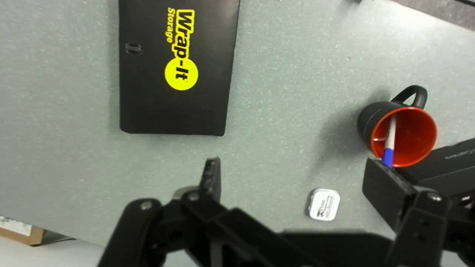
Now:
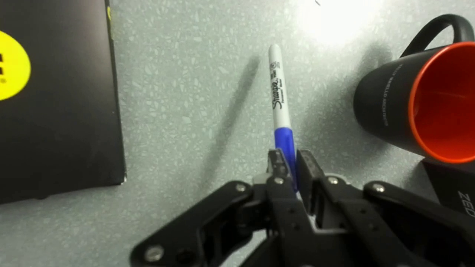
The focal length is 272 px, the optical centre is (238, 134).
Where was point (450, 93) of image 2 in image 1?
[411, 128]
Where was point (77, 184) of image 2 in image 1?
[204, 131]
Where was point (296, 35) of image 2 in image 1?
[332, 75]
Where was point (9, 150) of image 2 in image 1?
[181, 111]
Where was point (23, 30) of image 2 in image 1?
[197, 59]
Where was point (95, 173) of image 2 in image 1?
[212, 128]
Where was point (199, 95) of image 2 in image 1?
[269, 98]
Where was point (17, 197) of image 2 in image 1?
[180, 132]
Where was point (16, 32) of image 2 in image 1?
[195, 60]
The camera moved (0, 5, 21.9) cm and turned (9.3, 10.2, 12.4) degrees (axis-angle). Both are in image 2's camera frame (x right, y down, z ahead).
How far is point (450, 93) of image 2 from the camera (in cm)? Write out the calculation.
In image 1: (411, 128)
Lens distortion: small
Corrected for the turn = (411, 128) rotated by (-9.3, -10.2, -12.4) degrees = (349, 142)
Parallax in x = 349 − 450 = -101 px
Pixels from centre = 349 − 238 = 111 px
Depth = (focal length × move right − pixels from centre × move ahead) / parallax = (272 × 0 − 111 × 21.9) / (-101) = (0 − 2430.9) / (-101) = -2430.9 / (-101) = 24.1 cm
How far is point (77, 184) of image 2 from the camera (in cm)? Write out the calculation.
In image 1: (204, 131)
Lens distortion: small
Corrected for the turn = (204, 131) rotated by (-9.3, -10.2, -12.4) degrees = (158, 189)
Parallax in x = 158 − 77 = 81 px
Pixels from centre = 158 − 238 = -80 px
Depth = (focal length × move right − pixels from centre × move ahead) / parallax = (272 × 0 − (-80) × 21.9) / 81 = (0 − (-1752)) / 81 = 1752 / 81 = 21.6 cm
